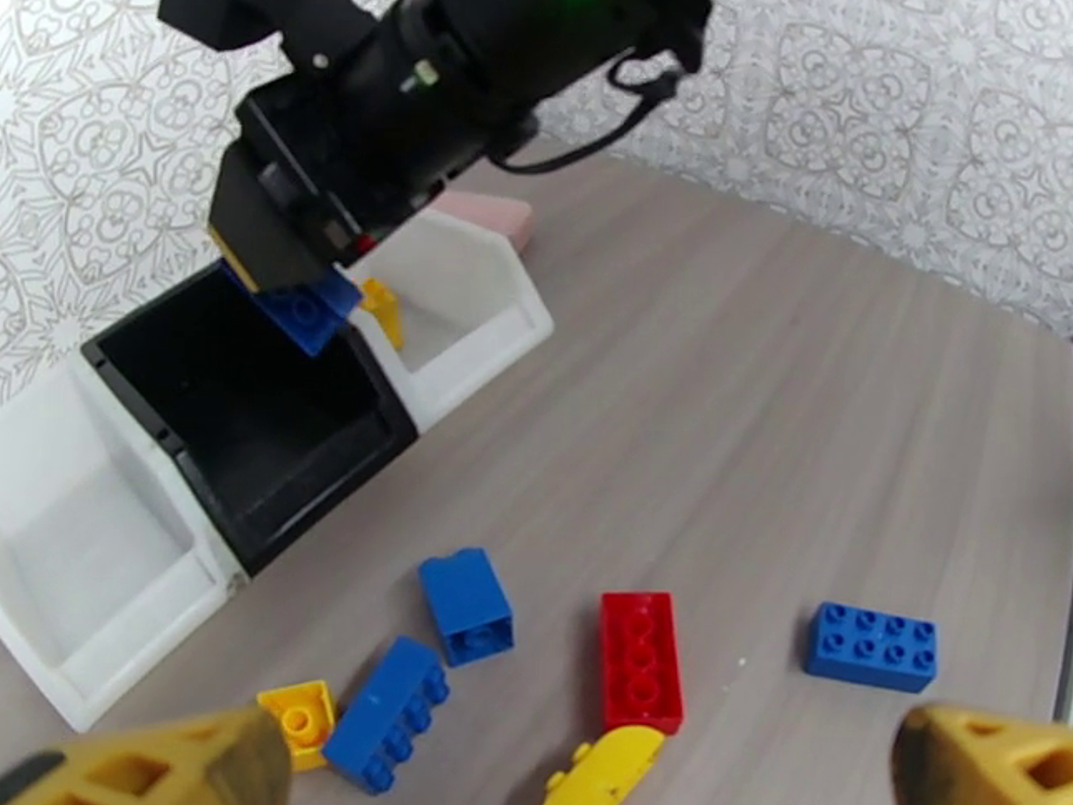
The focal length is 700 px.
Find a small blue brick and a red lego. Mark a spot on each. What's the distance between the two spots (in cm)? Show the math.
Small blue brick: at (855, 646), depth ≈ 28.8 cm
Red lego: at (637, 642), depth ≈ 28.8 cm
Difference in the image plane ≈ 10.2 cm
Depth difference = 28.8 − 28.8 = 0.0 cm
Total distance = √(difference in the image plane² + depth difference²) = √(10.2² + 0.0²) = 10.2 cm
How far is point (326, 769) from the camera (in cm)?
25.2
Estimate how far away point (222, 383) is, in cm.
41.9
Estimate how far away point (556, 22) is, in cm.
15.7
